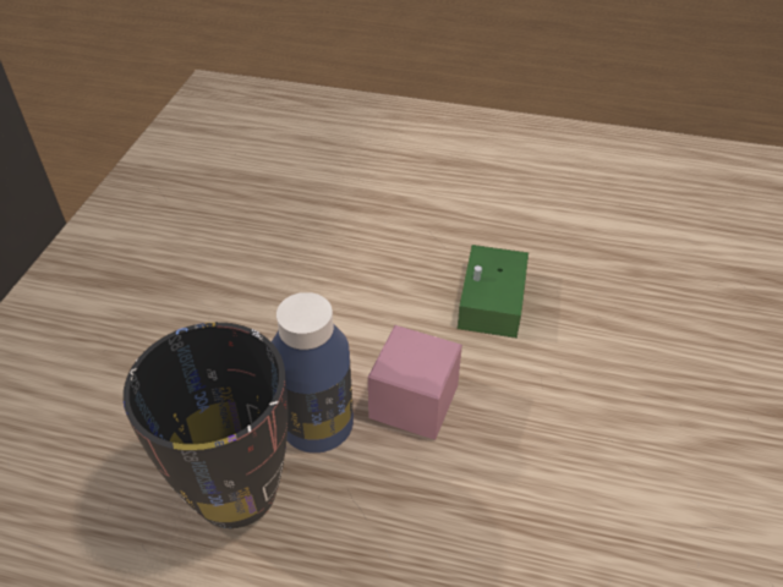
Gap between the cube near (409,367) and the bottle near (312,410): 1 cm
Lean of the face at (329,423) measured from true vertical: 0°
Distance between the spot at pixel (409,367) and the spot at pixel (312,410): 6 cm
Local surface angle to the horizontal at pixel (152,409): 85°
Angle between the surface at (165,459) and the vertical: 3°
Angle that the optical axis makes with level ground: 46°
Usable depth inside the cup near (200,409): 10 cm
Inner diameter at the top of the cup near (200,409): 7 cm
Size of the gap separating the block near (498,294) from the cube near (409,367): 5 cm
